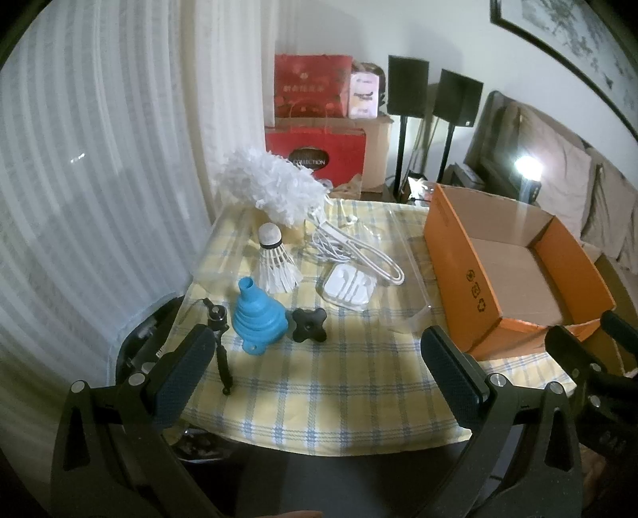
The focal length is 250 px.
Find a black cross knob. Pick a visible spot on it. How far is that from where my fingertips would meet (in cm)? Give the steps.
Where the fingertips would meet: at (316, 321), depth ≈ 13.1 cm
Black cross knob: at (309, 325), depth ≈ 24.4 cm
Ahead = object depth − fingertip depth = 24.4 − 13.1 = 11.3 cm
Right of the fingertips ≈ -0.7 cm
Down from the fingertips ≈ 3.5 cm
Straight-line distance = √(ahead² + right² + down²) = √(11.3² + (-0.7)² + 3.5²) = 11.9 cm
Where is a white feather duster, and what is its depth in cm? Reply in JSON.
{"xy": [271, 183], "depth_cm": 29.2}
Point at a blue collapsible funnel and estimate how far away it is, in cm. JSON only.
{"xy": [257, 319], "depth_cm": 23.6}
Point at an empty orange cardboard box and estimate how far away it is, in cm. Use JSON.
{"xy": [451, 247], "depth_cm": 27.2}
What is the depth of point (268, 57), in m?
0.520
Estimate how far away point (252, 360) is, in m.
0.230
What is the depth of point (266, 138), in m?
0.631
